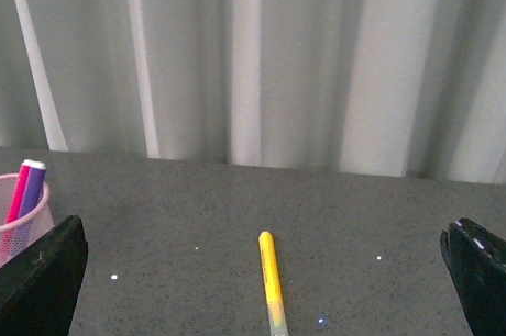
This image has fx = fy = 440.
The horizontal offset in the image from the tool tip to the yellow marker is 4.1 cm right.
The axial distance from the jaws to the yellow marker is 22.9 cm.
